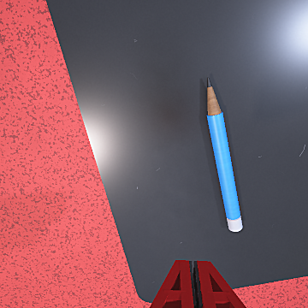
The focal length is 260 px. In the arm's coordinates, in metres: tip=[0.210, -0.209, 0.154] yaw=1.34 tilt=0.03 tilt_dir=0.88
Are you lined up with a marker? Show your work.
Marker: pixel (223, 160)
Spot straight below the gripper: (176, 162)
Offset right in the image ≈ 0.034 m
Offset up in the image ≈ 0.007 m
Image right, in the arm's axes = (cos(yaw), sin(yaw)) = (cos(1.34), sin(1.34)) = (0.229, 0.973)
Image up, in the arm's axes = (-sin(yaw), cos(yaw)) = (-0.973, 0.229)
Move = offset right × image right + offset up × image up = 0.034 × (0.229, 0.973) + 0.007 × (-0.973, 0.229) = (0.001, 0.035) m
Target = tip + move = (0.210, -0.209) + (0.001, 0.035) = (0.211, -0.174) m
Length of the move = √(0.001² + 0.035²) = 0.035 m
Lined up (within 0.02 m)? 0.035 ≥ 0.02, so no
